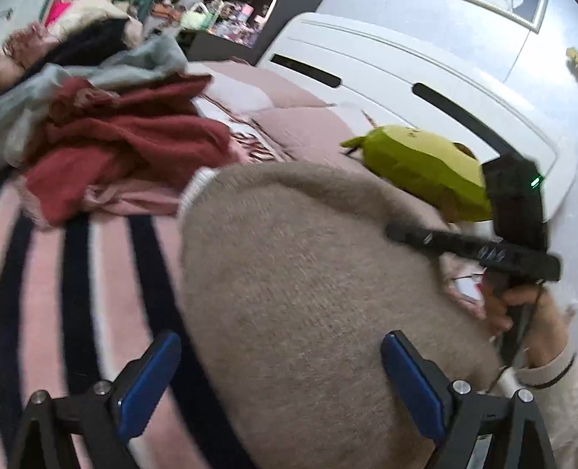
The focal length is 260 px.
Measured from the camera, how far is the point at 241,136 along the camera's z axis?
0.625 metres

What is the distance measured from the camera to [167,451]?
0.104 metres

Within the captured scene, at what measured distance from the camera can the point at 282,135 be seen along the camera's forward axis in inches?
25.22

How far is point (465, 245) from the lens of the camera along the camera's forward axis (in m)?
0.170

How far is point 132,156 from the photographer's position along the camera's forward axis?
9.06 inches

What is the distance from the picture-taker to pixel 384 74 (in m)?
0.815

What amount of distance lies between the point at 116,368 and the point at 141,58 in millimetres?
340

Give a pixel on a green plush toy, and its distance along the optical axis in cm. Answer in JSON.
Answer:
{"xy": [418, 168], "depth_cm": 49.8}

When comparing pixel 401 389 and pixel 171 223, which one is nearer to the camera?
pixel 401 389

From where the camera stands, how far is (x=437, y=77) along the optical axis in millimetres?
684

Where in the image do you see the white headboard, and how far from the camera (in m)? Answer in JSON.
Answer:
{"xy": [410, 70], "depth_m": 0.748}

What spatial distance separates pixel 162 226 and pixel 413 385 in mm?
267

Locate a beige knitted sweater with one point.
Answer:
(304, 286)

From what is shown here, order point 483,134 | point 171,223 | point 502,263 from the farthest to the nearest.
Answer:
point 483,134 > point 171,223 > point 502,263

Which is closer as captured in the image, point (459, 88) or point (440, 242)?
point (440, 242)

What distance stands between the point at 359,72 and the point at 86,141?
1007 millimetres

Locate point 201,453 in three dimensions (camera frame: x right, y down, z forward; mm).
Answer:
(-55, 137, 114)

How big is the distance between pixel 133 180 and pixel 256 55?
1.399 metres

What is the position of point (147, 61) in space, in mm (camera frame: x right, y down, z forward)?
(-175, -228, 242)

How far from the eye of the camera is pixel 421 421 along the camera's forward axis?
66 mm
